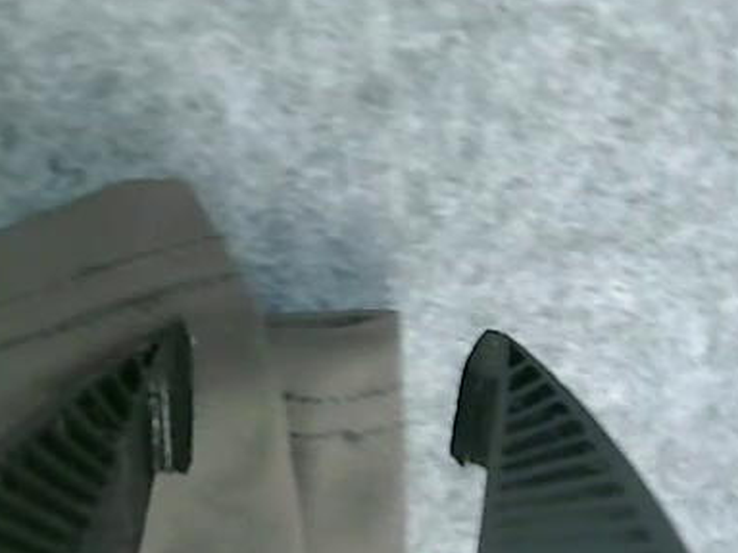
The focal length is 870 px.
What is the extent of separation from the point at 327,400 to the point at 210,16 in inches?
2.47

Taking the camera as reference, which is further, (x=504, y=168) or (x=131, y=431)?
(x=504, y=168)

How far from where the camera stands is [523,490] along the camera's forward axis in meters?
0.096

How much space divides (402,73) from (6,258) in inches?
2.67

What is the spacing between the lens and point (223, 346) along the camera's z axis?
132 millimetres

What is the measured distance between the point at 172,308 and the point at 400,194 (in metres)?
0.041

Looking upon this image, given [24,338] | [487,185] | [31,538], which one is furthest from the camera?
[487,185]

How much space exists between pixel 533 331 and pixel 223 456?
5.5cm

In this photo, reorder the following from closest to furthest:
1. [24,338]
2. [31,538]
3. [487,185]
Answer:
1. [31,538]
2. [24,338]
3. [487,185]

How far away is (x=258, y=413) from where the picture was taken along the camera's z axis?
13.3 centimetres

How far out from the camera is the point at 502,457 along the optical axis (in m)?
0.101

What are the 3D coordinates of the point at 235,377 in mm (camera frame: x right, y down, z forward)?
(-20, 15, 132)

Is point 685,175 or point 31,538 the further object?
point 685,175

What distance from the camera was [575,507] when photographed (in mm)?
95

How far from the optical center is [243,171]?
137mm

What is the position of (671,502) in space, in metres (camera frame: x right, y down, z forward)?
(0.051, 0.038, 0.159)

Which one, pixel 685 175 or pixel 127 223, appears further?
pixel 685 175

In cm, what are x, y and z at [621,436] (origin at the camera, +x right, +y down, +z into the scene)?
(4.2, 2.6, 15.6)

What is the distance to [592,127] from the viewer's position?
0.147 m

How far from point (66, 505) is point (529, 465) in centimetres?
5.0

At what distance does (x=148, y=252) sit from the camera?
0.421 feet

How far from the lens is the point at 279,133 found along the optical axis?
0.137 meters

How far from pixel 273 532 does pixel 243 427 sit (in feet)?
0.054
